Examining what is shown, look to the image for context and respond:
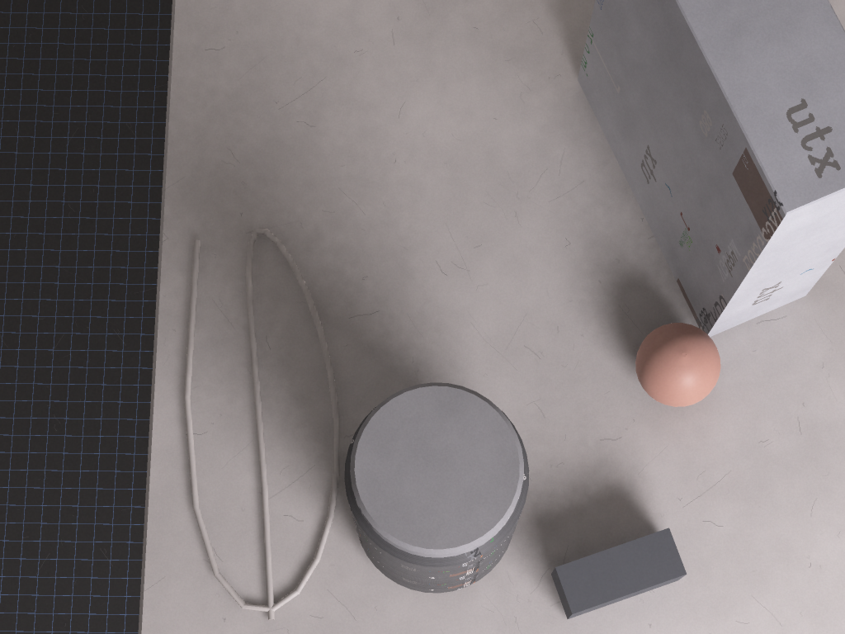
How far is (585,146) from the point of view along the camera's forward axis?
93.3 centimetres

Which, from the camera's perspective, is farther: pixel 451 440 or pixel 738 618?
pixel 738 618

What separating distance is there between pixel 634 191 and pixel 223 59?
0.770ft

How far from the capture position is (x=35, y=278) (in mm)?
1684

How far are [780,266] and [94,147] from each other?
1.049m

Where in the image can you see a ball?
(677,364)

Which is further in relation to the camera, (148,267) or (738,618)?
(148,267)

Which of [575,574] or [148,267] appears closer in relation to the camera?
[575,574]

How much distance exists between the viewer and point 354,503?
760 mm

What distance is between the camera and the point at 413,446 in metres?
0.749

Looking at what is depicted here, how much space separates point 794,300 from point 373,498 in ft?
0.935

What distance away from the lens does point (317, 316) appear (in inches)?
35.66

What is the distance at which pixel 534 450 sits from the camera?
89.1 centimetres

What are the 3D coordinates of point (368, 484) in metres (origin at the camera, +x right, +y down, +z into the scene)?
(-0.023, 0.072, 0.745)

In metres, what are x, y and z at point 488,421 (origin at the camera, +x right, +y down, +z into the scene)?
(0.029, 0.045, 0.752)

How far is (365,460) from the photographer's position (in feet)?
2.452

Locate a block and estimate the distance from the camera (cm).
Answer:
(618, 573), 84.5 cm

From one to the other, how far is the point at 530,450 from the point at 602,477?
0.130 ft

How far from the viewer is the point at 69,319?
1673 millimetres
